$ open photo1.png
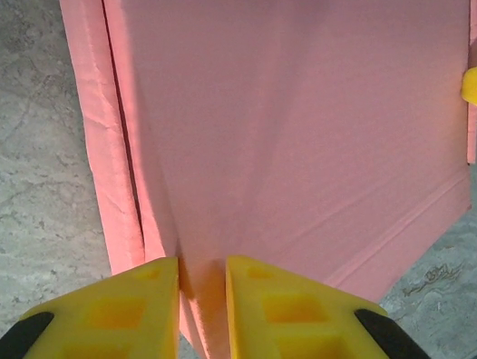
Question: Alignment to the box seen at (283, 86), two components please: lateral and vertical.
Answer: right by 0.027 metres; up by 0.038 metres

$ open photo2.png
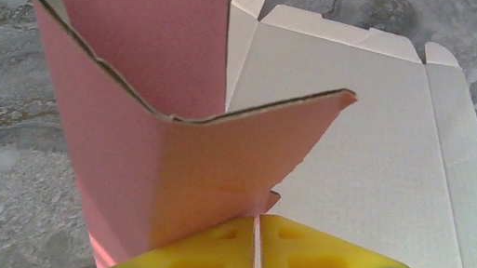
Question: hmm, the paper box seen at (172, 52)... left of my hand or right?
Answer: left

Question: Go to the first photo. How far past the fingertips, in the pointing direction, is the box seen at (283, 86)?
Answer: 0.044 metres

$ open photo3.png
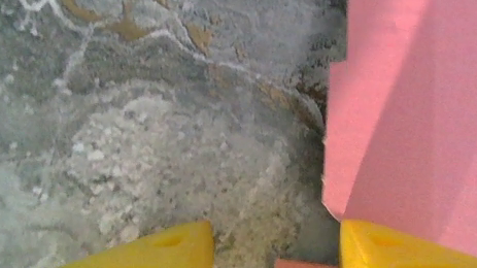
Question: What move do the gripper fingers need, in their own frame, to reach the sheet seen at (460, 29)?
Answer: right by 0.050 metres; up by 0.040 metres; forward by 0.038 metres

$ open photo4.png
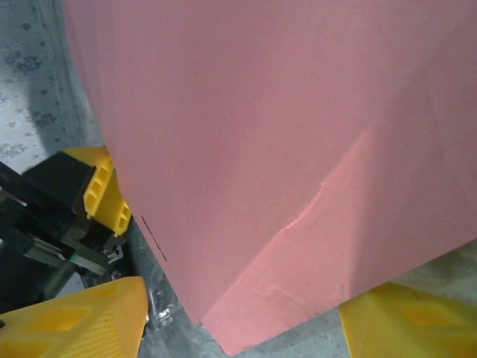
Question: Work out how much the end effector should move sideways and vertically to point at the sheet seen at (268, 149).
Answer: right by 0.009 metres; up by 0.038 metres

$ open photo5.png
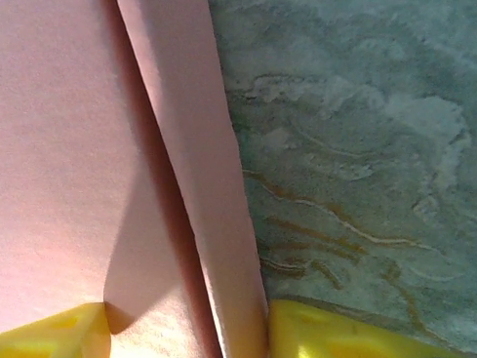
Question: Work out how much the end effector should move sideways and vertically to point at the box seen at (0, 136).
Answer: left by 0.050 metres; up by 0.038 metres

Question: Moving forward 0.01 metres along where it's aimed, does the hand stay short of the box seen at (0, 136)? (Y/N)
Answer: Y

